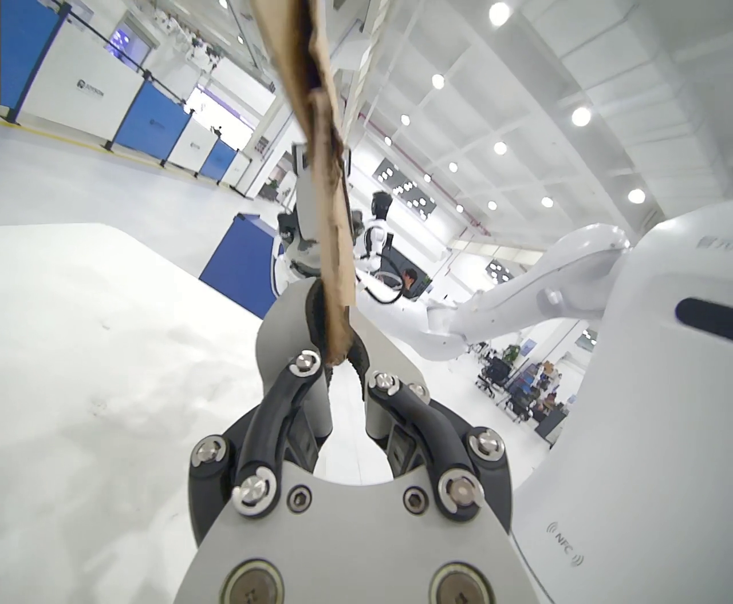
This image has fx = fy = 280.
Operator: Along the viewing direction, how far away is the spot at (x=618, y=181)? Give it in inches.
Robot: Around 185.0 inches
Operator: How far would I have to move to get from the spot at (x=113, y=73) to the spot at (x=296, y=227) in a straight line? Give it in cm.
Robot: Around 452.9 centimeters
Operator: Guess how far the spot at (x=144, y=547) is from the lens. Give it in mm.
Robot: Around 199 millimeters
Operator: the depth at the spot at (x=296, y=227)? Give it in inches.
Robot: Around 10.4 inches
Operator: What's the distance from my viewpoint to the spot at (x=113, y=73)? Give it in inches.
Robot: Around 109.6 inches
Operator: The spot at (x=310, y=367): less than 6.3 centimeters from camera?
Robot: No
